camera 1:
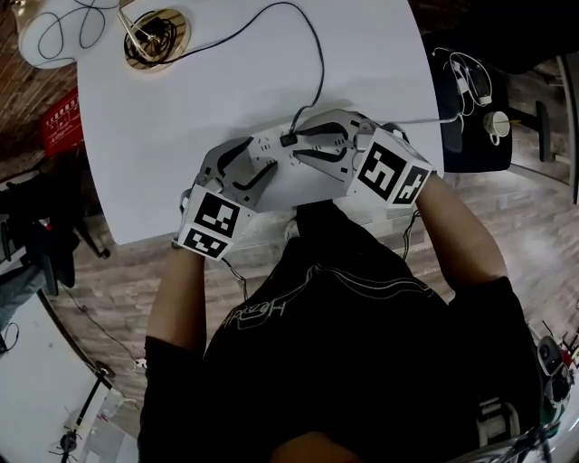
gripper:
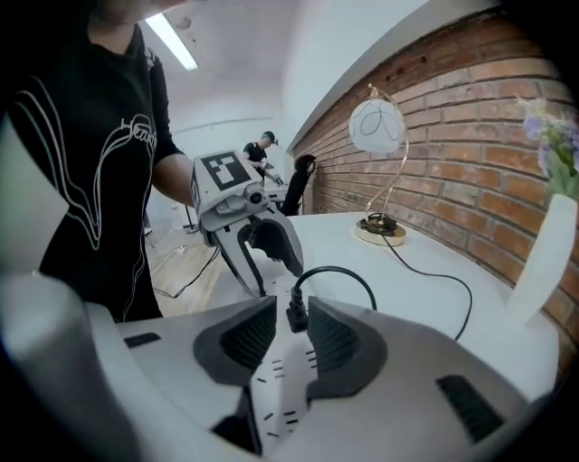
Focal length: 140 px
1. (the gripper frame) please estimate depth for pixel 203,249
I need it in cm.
162.6 centimetres.
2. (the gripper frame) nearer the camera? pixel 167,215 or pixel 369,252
Pixel 369,252.
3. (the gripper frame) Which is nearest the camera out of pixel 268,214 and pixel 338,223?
Pixel 268,214.
